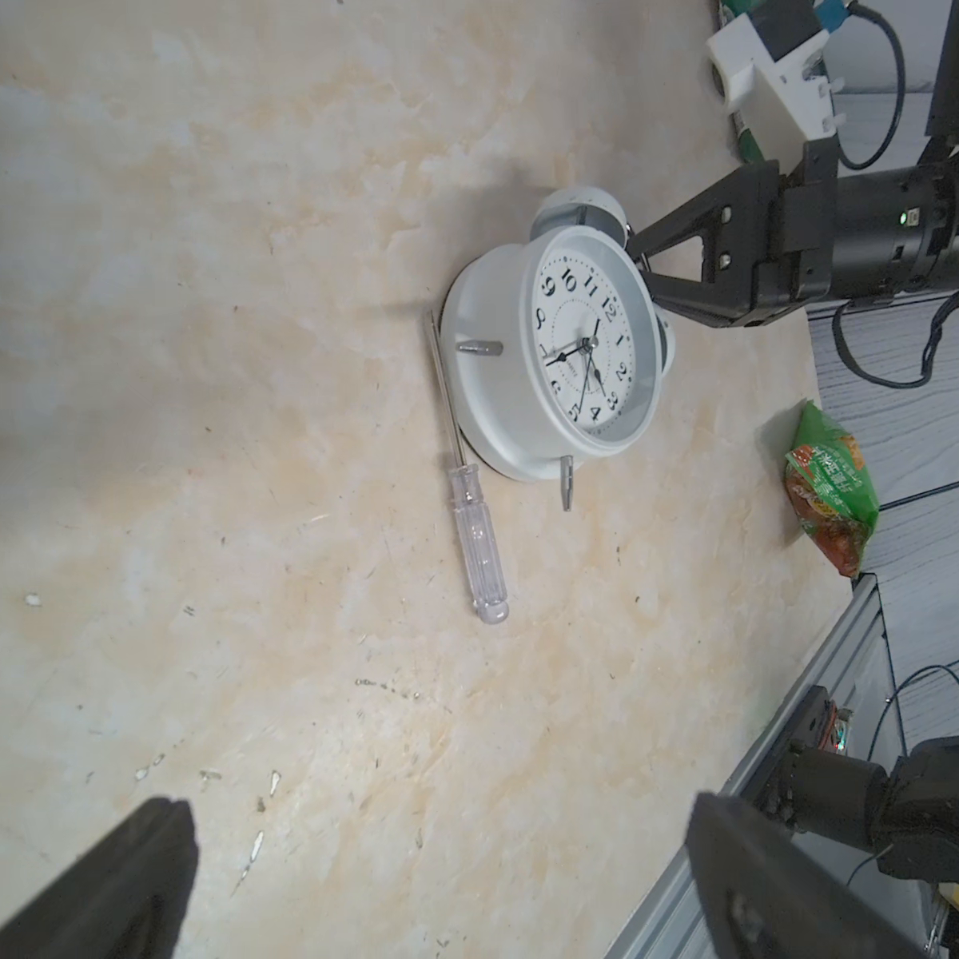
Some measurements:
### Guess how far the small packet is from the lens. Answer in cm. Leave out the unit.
44.1

